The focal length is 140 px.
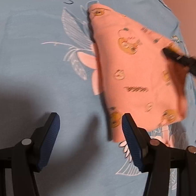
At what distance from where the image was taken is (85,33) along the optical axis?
0.198 meters

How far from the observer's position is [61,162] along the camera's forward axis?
11.9cm

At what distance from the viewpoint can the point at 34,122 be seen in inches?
4.65

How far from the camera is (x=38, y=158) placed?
68 millimetres

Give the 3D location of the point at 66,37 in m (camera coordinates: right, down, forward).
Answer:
(-0.044, -0.084, 0.172)

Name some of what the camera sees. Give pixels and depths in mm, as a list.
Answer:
- folded peach garment [136,74]: 180 mm

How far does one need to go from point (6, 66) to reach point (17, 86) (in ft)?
0.083

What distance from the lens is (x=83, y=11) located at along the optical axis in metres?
0.213

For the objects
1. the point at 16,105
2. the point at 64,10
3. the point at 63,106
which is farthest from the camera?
the point at 64,10

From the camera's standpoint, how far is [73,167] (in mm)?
124

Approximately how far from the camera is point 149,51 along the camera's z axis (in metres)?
0.207

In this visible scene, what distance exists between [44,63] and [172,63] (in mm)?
220

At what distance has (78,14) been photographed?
20.2cm

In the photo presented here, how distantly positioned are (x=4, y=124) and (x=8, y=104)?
0.019 m

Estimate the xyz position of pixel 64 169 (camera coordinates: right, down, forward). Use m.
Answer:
(-0.032, 0.072, 0.118)

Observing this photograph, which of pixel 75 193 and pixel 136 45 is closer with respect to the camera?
pixel 75 193

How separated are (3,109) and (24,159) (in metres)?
0.066

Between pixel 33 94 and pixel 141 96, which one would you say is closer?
pixel 33 94
